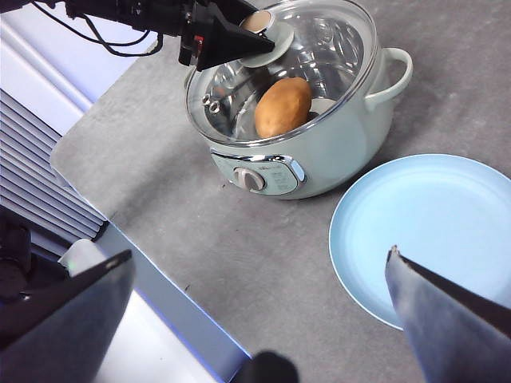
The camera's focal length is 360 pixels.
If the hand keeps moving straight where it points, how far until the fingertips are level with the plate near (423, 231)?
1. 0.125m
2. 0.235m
2.
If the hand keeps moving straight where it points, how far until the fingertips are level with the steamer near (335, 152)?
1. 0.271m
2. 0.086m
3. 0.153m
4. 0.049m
1.
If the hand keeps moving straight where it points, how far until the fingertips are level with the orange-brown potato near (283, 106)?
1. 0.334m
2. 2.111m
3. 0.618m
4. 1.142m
1.
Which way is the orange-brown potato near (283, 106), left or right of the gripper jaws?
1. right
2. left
1.
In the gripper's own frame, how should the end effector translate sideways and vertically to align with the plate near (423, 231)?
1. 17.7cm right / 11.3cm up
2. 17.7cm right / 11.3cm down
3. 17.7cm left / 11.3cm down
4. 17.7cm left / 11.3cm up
2.
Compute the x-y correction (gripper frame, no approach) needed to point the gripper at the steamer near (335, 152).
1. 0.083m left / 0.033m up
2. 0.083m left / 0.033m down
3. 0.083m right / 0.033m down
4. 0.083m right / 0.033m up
3.
